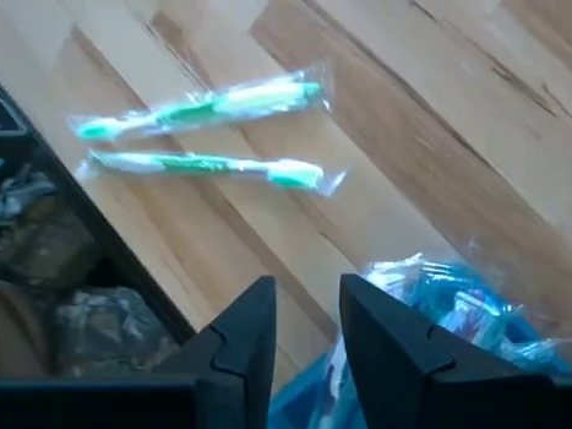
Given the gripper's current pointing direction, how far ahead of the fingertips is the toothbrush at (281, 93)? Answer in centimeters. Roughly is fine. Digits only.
16

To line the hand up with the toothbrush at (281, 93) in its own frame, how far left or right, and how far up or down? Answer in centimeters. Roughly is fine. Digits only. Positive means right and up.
(-1, 4)

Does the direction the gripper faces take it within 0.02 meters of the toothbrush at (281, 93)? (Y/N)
N.

